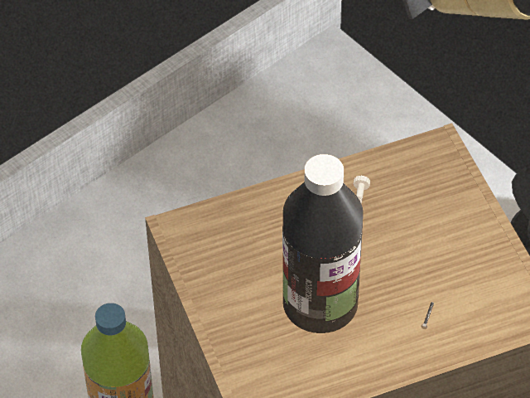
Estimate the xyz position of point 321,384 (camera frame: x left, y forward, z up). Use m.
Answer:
(-0.046, 1.495, -0.151)

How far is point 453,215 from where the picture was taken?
1.599m

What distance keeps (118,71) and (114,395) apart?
1702mm

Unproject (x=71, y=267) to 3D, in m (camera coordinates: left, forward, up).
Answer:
(0.221, 2.091, -0.078)

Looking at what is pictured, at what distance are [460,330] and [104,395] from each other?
484 millimetres

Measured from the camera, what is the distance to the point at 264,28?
7.261 feet

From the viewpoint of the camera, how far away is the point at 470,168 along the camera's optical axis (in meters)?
1.630

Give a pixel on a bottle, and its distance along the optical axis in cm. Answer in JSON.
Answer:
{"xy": [321, 249], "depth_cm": 143.1}

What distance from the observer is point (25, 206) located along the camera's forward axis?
2102mm

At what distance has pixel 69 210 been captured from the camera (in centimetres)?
214.1

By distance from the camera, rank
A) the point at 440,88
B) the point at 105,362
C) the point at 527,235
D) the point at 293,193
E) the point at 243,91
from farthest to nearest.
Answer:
1. the point at 440,88
2. the point at 243,91
3. the point at 527,235
4. the point at 105,362
5. the point at 293,193

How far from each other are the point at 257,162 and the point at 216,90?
11.1cm

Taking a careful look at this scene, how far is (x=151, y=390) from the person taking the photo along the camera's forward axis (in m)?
1.914

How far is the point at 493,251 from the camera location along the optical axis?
1.575 metres

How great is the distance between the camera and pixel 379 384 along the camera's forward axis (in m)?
1.495

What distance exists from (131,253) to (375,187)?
0.550m

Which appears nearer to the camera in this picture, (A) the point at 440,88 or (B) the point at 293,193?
(B) the point at 293,193

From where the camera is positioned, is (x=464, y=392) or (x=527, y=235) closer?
(x=464, y=392)
